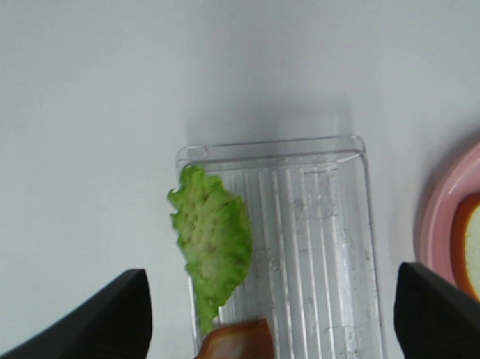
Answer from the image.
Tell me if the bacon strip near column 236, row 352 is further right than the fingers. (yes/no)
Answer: No
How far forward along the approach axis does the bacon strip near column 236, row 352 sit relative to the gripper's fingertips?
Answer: Approx. 0.158 m.
